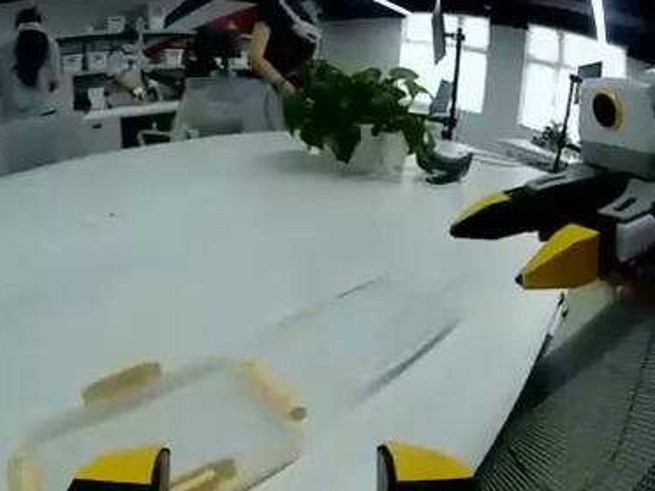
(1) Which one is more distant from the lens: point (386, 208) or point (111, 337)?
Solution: point (386, 208)
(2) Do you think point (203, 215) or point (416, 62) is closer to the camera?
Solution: point (203, 215)
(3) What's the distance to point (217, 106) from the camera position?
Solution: approx. 2081 millimetres
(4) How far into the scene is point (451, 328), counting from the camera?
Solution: approx. 360 millimetres
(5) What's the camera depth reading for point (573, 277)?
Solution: approx. 164 millimetres
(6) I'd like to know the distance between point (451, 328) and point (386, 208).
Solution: approx. 358 millimetres
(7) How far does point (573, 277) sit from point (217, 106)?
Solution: approx. 2240 millimetres
